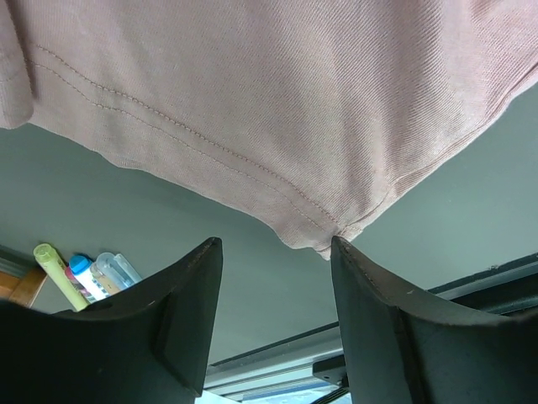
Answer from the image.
Would a 30 millimetres advance of the TCP along its approach vector fall short of the pink cloth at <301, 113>? Return a boolean.
False
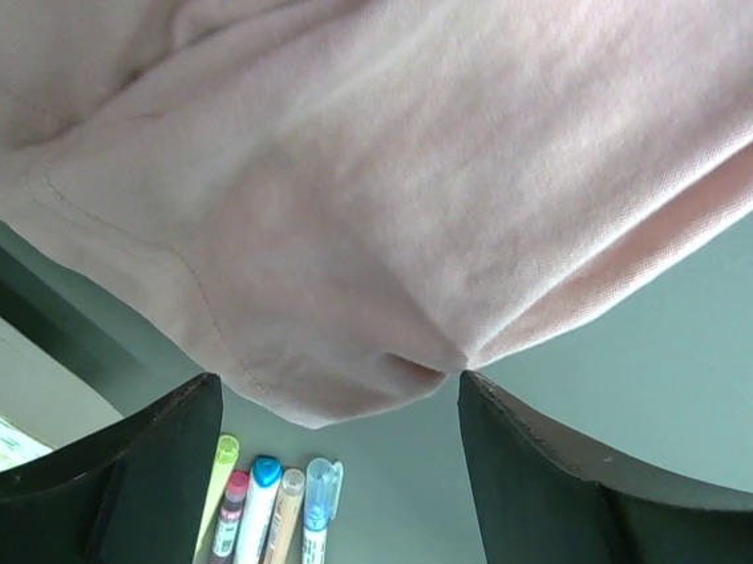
Would a 50 millimetres advance of the TCP along its approach vector fall short of the pink cloth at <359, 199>? Return a boolean.
False
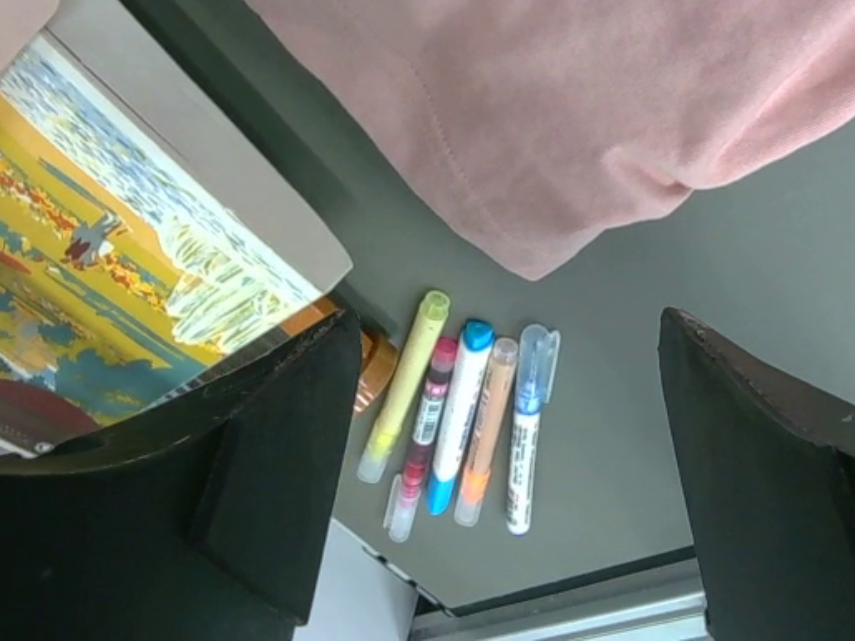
Would a 100 millimetres advance of the TCP along its approach vector fall short of the pink cloth at <578, 35>? Return a boolean.
False
